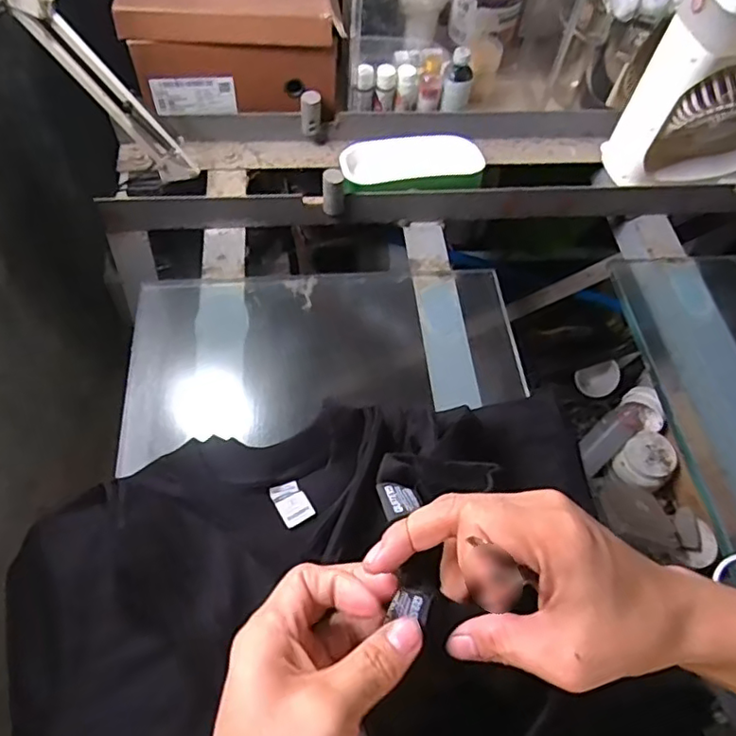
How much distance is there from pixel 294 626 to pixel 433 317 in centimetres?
45.8

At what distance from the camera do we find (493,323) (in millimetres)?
676

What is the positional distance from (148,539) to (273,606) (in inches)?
8.86

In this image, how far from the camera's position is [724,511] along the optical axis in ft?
2.065

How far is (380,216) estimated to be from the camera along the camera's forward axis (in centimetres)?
76.1

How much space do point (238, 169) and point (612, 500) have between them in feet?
3.070

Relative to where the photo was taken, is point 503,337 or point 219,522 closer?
point 219,522

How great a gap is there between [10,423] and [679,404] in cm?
112.8

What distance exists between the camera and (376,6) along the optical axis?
2.640 ft

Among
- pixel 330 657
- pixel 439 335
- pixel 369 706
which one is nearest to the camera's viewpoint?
pixel 369 706

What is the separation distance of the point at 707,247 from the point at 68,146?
4.892ft

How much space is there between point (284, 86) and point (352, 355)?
0.384 m

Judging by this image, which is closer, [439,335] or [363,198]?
[439,335]

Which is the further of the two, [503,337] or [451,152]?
[451,152]

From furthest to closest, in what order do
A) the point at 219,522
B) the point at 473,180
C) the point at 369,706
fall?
1. the point at 473,180
2. the point at 219,522
3. the point at 369,706

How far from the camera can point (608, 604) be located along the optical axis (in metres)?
0.257

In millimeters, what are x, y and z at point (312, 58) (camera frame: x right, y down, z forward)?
(-69, -388, 746)

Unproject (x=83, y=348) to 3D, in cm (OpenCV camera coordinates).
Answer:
(-66.4, -4.5, 139.0)

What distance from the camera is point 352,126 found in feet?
2.696

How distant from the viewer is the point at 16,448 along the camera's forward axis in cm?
114.2

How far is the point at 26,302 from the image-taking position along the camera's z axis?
3.987 feet

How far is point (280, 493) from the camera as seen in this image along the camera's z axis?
0.518 meters

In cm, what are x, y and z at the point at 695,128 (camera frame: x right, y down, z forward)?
(41.0, -30.0, 74.5)
